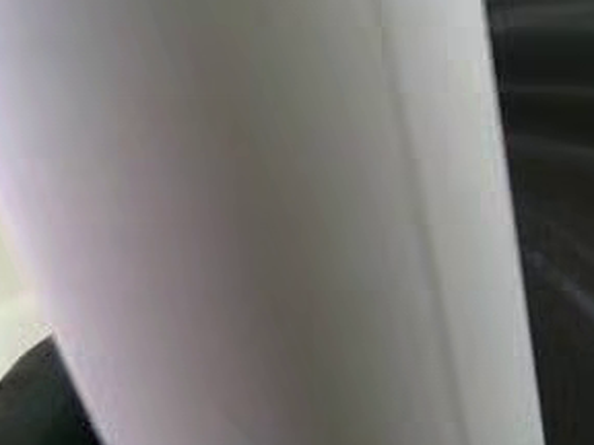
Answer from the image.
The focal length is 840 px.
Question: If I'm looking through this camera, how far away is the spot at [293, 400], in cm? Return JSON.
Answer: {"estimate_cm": 5.7}

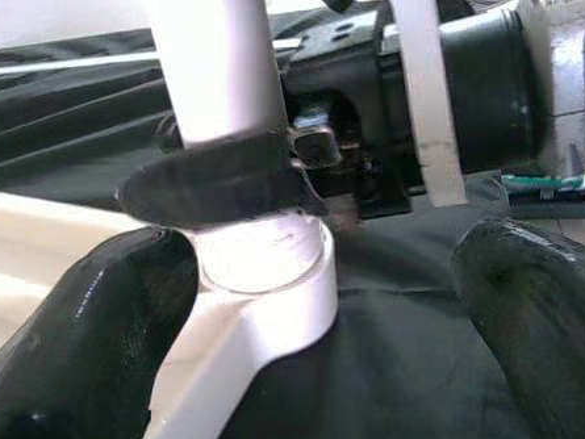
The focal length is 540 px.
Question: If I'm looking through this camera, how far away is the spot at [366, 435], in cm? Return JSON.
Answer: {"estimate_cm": 17.4}

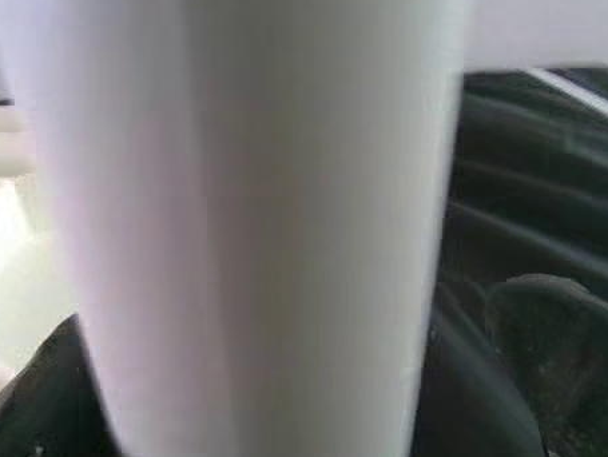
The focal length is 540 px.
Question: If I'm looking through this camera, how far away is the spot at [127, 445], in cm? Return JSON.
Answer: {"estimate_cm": 6.5}

